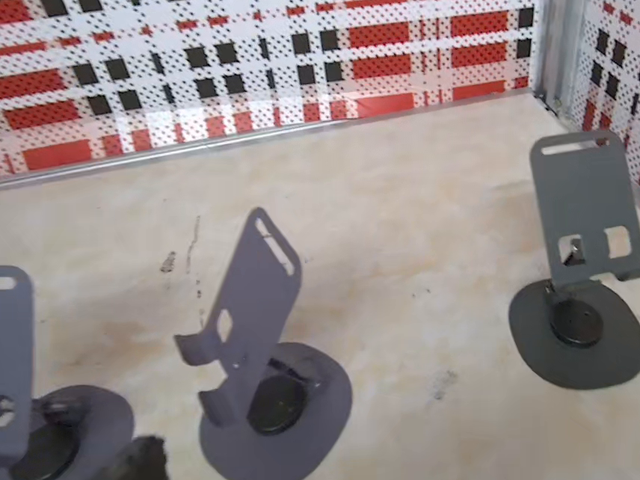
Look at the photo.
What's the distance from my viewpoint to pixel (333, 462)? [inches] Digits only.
11.3
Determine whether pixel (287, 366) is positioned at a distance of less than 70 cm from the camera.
Yes.
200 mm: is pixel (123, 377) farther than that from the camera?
Yes.
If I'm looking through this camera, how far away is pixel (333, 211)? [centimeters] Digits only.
43.4
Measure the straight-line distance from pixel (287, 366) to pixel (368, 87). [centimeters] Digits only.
37.2
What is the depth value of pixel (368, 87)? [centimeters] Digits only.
57.0
